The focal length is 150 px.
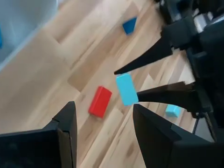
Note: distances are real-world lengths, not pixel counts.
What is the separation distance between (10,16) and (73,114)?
9.45 inches

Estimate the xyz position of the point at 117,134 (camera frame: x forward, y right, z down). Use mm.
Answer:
(357, 12, 120)

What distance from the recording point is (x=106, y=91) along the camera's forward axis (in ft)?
1.06

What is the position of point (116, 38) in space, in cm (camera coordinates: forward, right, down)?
(36.9, 0.9, -11.1)

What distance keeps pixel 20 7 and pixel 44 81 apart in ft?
0.42

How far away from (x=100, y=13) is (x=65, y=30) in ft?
0.33

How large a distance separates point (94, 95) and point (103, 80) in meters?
0.04

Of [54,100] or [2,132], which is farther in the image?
[54,100]

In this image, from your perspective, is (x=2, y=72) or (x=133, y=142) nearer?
(x=2, y=72)

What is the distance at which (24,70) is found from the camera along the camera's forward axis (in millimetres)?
240

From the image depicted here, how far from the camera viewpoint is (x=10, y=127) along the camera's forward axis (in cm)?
22.3

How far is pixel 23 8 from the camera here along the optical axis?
24.2 centimetres

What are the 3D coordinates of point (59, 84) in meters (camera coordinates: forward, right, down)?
(0.277, -0.097, 0.001)

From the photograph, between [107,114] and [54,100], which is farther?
[107,114]

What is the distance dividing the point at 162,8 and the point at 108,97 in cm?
33.6

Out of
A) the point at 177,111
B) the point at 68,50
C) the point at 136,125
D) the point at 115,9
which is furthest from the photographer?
the point at 177,111

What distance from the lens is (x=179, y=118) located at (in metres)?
0.53

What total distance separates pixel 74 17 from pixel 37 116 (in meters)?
0.20

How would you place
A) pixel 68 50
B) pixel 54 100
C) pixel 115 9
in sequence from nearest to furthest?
1. pixel 54 100
2. pixel 68 50
3. pixel 115 9

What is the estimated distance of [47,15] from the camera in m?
0.21

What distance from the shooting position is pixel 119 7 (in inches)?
14.98

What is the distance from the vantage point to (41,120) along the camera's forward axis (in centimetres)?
25.3

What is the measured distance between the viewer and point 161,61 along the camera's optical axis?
1.584 feet
